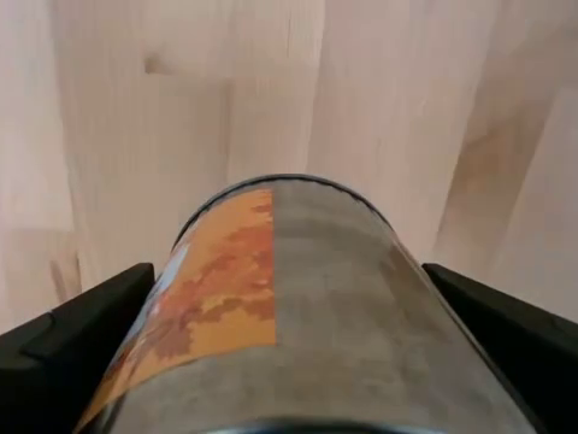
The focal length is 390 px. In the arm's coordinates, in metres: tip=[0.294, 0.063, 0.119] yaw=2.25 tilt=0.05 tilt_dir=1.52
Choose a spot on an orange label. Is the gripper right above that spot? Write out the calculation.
Orange label: pixel (208, 311)
Going straight down, the gripper lands at: (263, 159)
Gap right in the image ≈ -0.020 m
Gap up in the image ≈ 0.020 m (measured parallel to the ground, though from here the point appears below the landing spot)
Image right, in the arm's axes = (cos(yaw), sin(yaw)) = (cos(2.25), sin(2.25)) = (-0.628, 0.778)
Image up, in the arm's axes = (-sin(yaw), cos(yaw)) = (-0.778, -0.628)
Move = gap right × image right + gap up × image up = -0.020 × (-0.628, 0.778) + 0.020 × (-0.778, -0.628) = (-0.003, -0.028) m
New position = tip + move = (0.294, 0.063) + (-0.003, -0.028) = (0.291, 0.035) m
Length of the move = √((-0.003)² + (-0.028)²) = 0.028 m
Lined up (within 0.02 m)? 0.028 ≥ 0.02, so no
